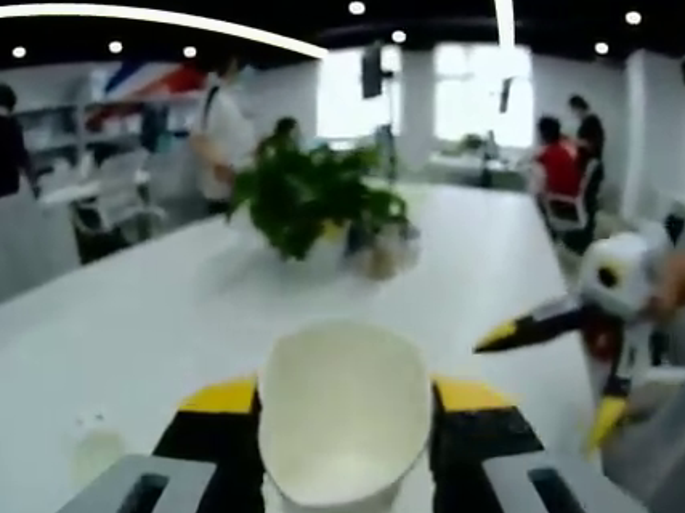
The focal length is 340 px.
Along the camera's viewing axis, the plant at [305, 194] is 618 millimeters out.
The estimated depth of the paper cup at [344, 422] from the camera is 102 millimeters.
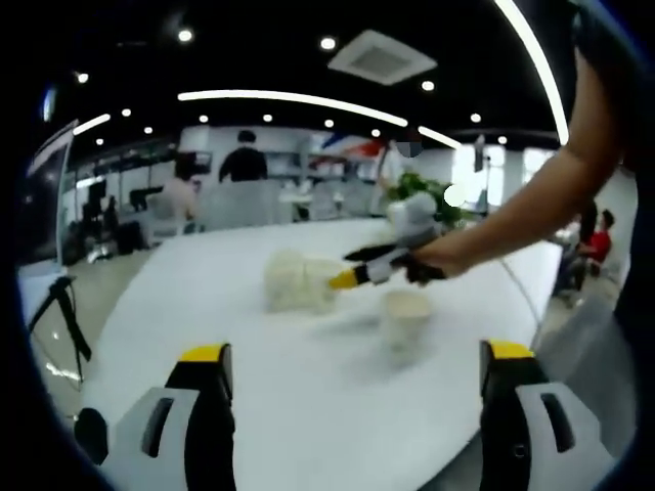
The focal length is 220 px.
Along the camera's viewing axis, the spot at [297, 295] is 371 millimeters out.
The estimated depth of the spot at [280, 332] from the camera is 328 millimeters.
